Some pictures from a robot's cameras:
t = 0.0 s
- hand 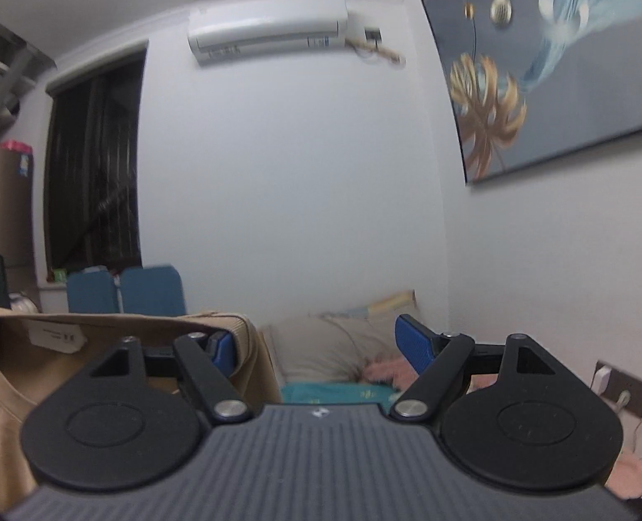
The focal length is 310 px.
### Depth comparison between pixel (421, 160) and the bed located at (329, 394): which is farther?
Pixel (421, 160).

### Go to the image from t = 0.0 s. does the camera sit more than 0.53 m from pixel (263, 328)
Yes.

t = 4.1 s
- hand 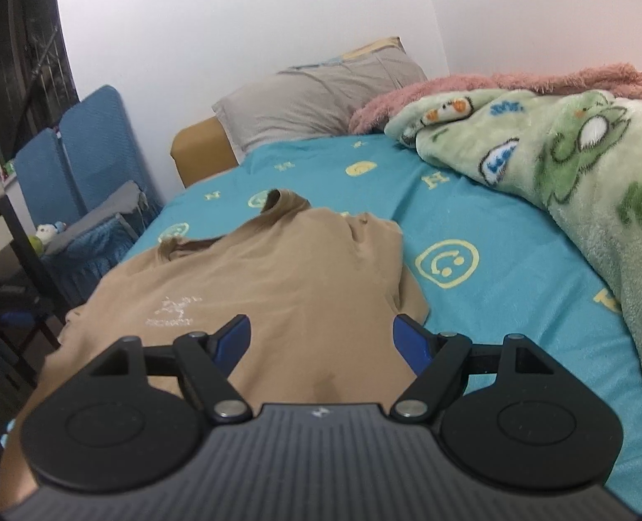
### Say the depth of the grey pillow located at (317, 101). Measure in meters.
0.82 m.

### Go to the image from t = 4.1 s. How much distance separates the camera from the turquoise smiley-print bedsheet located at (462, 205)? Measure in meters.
0.39 m.

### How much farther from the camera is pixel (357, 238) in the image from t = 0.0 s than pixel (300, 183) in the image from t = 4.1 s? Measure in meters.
0.80 m.

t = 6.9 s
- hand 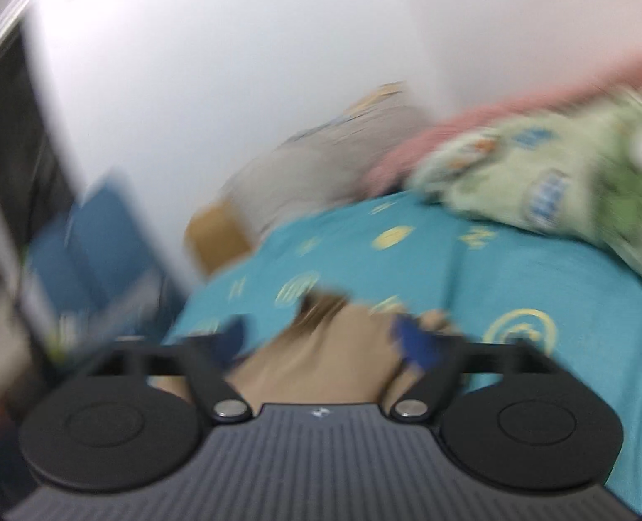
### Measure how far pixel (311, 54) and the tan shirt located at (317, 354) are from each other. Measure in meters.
1.02 m.

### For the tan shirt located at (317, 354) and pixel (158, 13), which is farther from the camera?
Pixel (158, 13).

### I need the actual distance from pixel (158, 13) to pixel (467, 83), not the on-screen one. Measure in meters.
1.21 m.

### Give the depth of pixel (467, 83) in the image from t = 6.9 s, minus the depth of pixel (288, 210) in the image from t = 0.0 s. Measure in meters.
-0.57 m.

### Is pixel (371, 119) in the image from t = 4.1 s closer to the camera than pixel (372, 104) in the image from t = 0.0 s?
Yes.

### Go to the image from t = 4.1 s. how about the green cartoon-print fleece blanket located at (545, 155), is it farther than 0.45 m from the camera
No.

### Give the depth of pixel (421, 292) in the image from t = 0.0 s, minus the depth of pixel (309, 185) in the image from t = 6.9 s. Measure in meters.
0.58 m.

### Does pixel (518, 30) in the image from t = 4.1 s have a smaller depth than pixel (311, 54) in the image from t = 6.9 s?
Yes.

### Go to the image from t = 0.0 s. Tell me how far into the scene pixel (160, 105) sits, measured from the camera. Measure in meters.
1.32 m.

